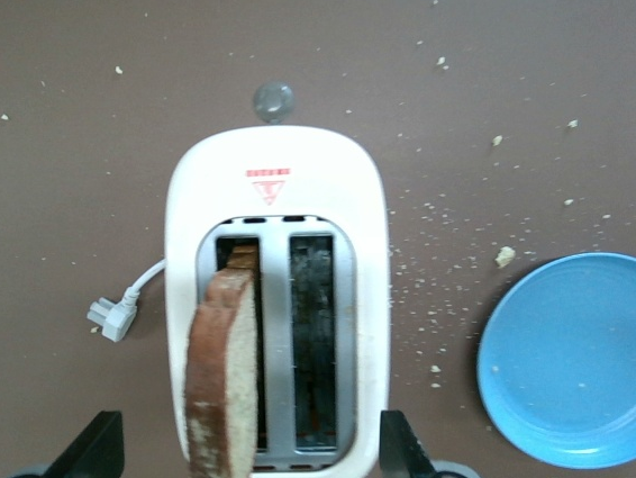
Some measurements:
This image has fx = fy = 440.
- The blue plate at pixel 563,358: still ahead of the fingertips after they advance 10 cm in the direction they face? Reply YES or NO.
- YES
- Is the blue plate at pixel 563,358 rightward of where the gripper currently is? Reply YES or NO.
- YES
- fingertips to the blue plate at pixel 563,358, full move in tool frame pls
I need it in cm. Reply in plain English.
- Go 27.3 cm right, 5.4 cm down and 23.4 cm forward.
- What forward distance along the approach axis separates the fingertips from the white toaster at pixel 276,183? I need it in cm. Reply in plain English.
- Still 8.0 cm.
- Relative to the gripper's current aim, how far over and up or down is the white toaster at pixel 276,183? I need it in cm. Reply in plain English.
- About 0.8 cm right and 9.4 cm up.
